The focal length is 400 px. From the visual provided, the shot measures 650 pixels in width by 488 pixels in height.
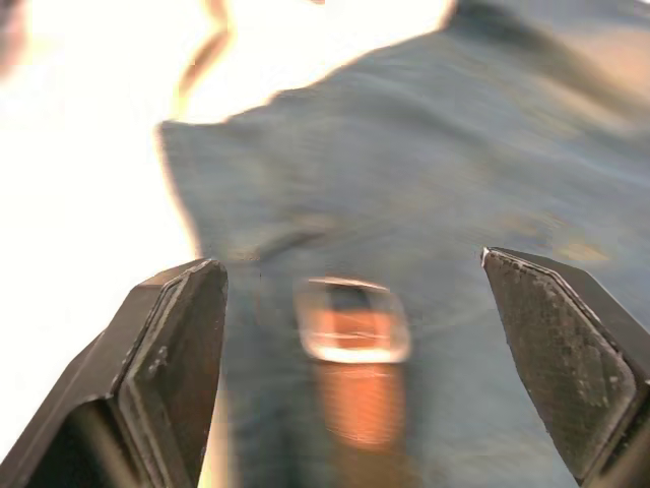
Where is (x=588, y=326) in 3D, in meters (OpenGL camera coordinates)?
(0.043, -0.014, -0.064)

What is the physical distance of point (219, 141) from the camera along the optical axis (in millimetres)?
267

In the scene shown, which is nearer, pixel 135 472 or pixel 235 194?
pixel 135 472

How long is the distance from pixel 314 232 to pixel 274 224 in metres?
0.023

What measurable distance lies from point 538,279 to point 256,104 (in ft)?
0.847

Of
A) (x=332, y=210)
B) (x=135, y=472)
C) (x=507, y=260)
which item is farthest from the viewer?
(x=332, y=210)

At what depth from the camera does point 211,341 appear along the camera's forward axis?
0.280 ft

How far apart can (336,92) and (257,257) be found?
0.149 metres

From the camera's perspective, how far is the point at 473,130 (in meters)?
0.285

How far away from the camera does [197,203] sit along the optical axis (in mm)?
239

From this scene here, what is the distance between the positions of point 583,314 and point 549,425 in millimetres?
24

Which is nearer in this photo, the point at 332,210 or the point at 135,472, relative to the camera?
the point at 135,472

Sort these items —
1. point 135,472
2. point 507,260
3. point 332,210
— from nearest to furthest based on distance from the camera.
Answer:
point 135,472
point 507,260
point 332,210

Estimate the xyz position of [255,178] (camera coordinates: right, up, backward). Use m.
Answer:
(-0.043, 0.039, -0.251)

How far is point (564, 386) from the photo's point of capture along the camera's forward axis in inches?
2.77

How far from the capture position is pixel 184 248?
8.83 inches

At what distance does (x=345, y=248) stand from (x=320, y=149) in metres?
0.078

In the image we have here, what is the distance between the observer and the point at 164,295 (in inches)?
2.78

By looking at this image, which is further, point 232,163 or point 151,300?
point 232,163

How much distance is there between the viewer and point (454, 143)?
10.86 inches

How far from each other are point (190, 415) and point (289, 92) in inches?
10.53

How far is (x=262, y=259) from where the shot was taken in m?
0.215

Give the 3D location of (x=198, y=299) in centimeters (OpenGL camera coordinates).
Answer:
(-2.4, -1.1, -7.8)
